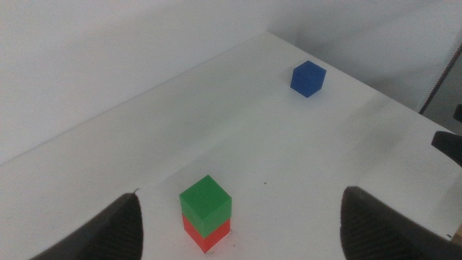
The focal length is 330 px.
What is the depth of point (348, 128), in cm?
66.0
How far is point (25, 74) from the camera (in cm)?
54.1
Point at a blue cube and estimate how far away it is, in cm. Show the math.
Location: (308, 75)
Opposite edges: (299, 93), (315, 64)
Size in the image = √((315 − 299)² + (93 − 64)²) = 33 px
Real size ≈ 6.8 cm
Distance from the camera = focal length × real size ÷ size in the image = 330 × 6.8 ÷ 33 = 68.0 cm
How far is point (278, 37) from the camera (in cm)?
89.5
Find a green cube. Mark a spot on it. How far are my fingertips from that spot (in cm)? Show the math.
Where the fingertips would meet: at (241, 215), depth ≈ 11.9 cm
Green cube: at (204, 199), depth ≈ 43.6 cm
Ahead = object depth − fingertip depth = 43.6 − 11.9 = 31.7 cm
Right of the fingertips ≈ -3.9 cm
Down from the fingertips ≈ 6.2 cm
Straight-line distance = √(ahead² + right² + down²) = √(31.7² + (-3.9)² + 6.2²) = 32.5 cm
